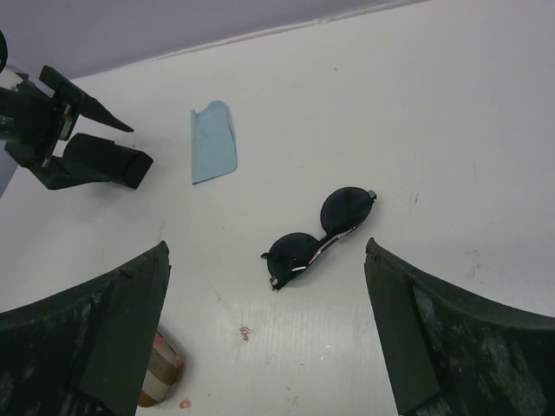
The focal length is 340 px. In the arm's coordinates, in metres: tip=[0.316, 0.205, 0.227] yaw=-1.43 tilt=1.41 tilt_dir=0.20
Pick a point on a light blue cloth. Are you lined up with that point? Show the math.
Light blue cloth: pixel (214, 147)
Going straight down, the gripper lands at: (349, 335)
Offset right in the image ≈ -0.162 m
Offset up in the image ≈ 0.263 m
Image right, in the arm's axes = (cos(yaw), sin(yaw)) = (cos(-1.43), sin(-1.43)) = (0.140, -0.990)
Image up, in the arm's axes = (-sin(yaw), cos(yaw)) = (0.990, 0.140)
Move = offset right * image right + offset up * image up = -0.162 * (0.140, -0.990) + 0.263 * (0.990, 0.140) = (0.238, 0.197) m
New position = tip + move = (0.316, 0.205) + (0.238, 0.197) = (0.554, 0.402) m
Distance to move = sqrt(0.238^2 + 0.197^2) = 0.309 m
Lined up (within 0.02 m)? 0.309 >= 0.02, so no
